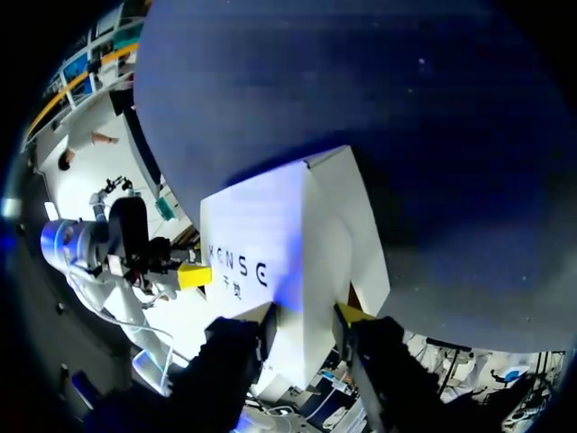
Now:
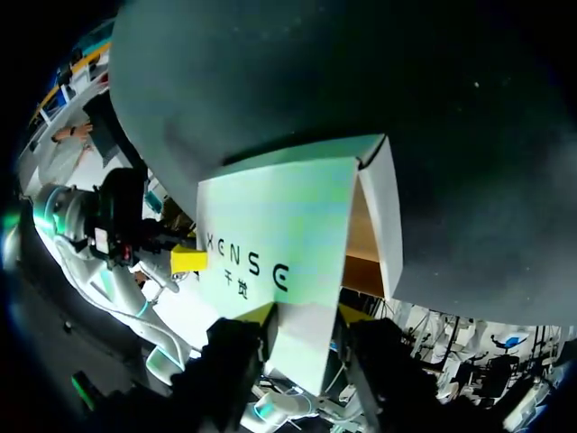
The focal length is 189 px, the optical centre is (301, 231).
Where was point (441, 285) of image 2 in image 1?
[425, 304]
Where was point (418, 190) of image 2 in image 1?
[384, 186]
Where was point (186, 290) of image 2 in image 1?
[182, 296]
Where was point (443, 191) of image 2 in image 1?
[410, 185]
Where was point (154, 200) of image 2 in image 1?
[165, 207]
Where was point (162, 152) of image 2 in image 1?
[172, 156]
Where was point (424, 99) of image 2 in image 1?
[374, 88]
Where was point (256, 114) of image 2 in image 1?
[243, 120]
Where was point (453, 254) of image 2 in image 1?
[433, 264]
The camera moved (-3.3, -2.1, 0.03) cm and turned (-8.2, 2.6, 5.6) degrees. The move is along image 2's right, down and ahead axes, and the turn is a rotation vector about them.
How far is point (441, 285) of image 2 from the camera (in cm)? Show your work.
In image 1: (425, 304)
Lens distortion: too large to triangulate
Depth by eye: about 15.7 cm
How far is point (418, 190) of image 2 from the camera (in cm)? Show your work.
In image 1: (384, 186)
Lens distortion: too large to triangulate
Depth by eye: about 10.3 cm
